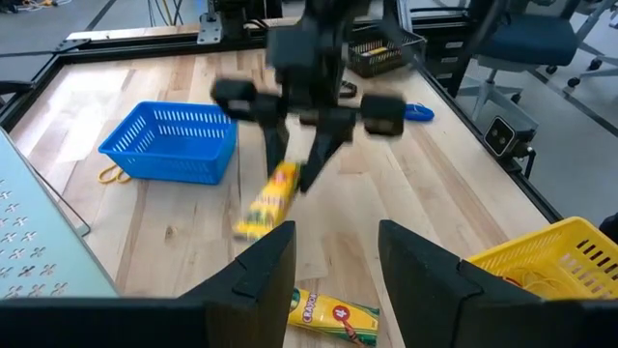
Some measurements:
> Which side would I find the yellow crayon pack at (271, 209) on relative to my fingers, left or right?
Left
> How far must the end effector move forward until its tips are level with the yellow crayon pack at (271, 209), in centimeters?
13.2 centimeters
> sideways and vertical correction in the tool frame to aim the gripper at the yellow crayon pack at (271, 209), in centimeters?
4.3 centimeters left, then 5.5 centimeters down
